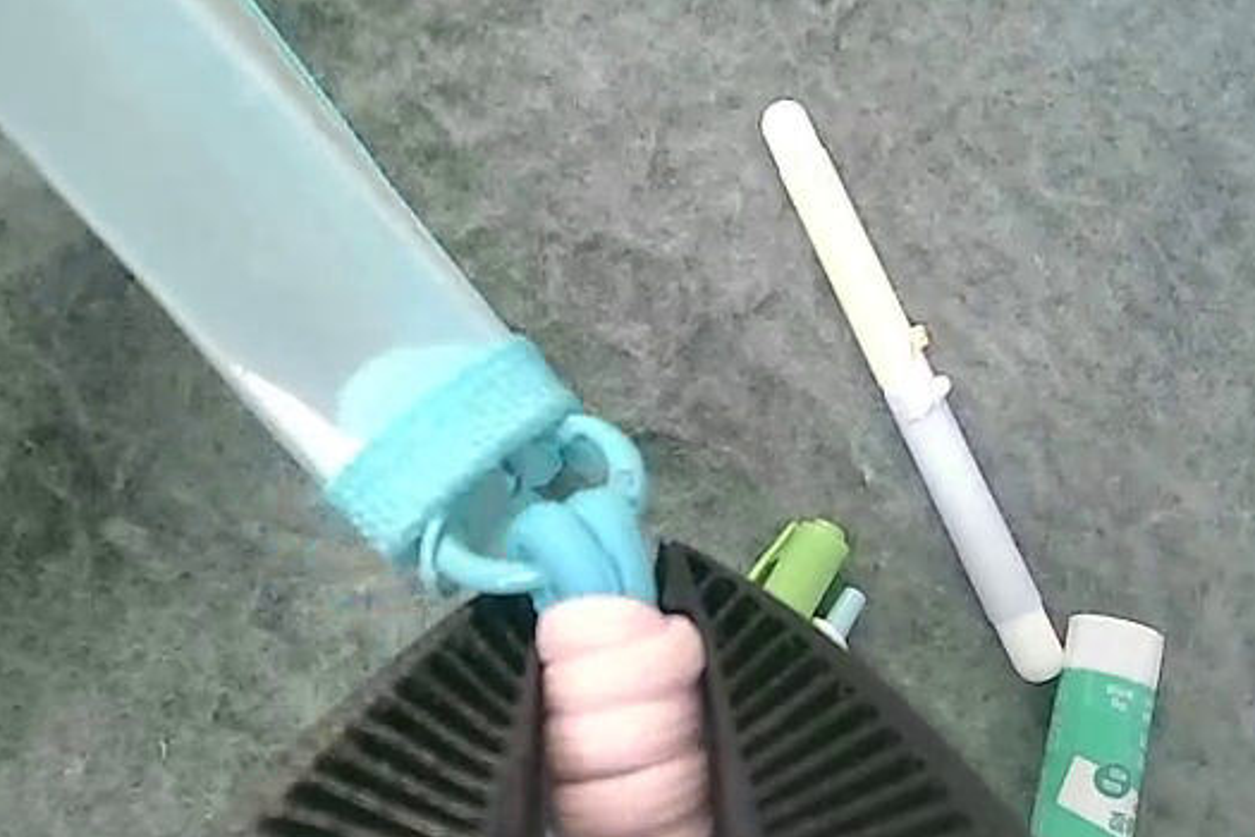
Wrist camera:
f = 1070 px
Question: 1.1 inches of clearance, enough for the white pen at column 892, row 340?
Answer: Yes

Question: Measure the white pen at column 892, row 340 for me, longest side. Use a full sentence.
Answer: A ruler laid along the white pen at column 892, row 340 would read about 5.8 inches.

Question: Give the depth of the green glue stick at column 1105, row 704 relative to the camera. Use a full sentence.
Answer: The z-distance from the camera to the green glue stick at column 1105, row 704 is 8.8 inches.

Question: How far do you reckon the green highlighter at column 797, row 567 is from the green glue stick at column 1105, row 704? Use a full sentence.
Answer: The straight-line distance between the green highlighter at column 797, row 567 and the green glue stick at column 1105, row 704 is 2.7 inches.

